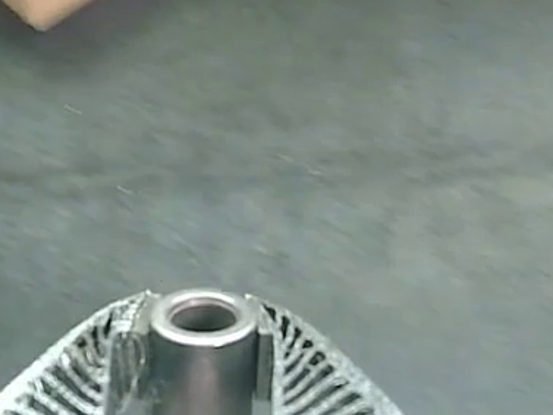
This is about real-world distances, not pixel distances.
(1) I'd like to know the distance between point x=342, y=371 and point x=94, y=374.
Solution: 4.0 centimeters.
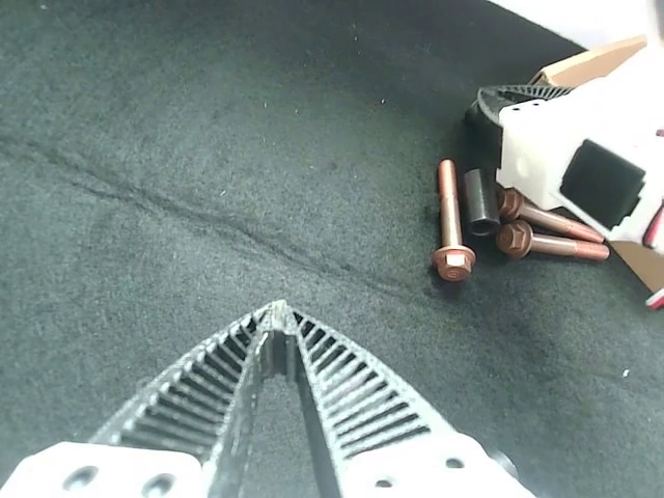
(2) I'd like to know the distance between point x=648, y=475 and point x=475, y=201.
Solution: 15.0 centimeters.
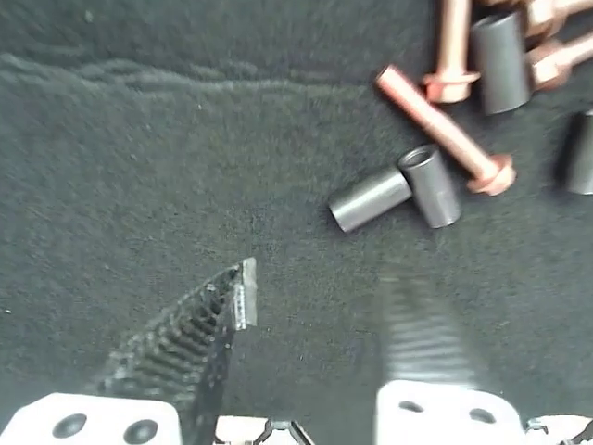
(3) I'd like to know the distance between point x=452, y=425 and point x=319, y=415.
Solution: 19.6 centimeters.
